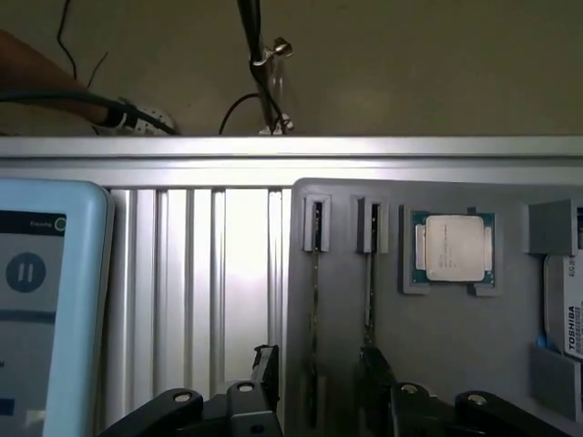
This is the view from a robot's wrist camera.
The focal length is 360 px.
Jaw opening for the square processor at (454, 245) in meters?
Looks like 0.050 m.
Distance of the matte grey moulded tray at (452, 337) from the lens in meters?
Somewhere near 0.237 m.
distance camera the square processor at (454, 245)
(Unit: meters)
0.228 m from the camera.
